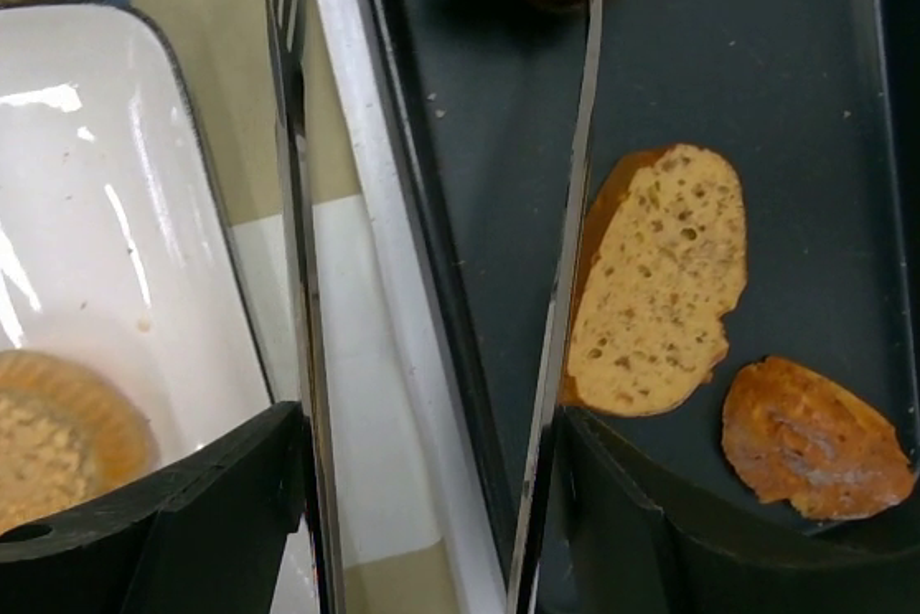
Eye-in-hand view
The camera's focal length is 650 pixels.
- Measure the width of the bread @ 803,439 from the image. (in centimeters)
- Approx. 5.8 centimeters.
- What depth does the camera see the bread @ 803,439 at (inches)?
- Approx. 10.6 inches.
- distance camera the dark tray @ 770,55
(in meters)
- Approx. 0.272 meters.
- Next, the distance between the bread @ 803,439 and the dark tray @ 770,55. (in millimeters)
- Approx. 163 millimeters.
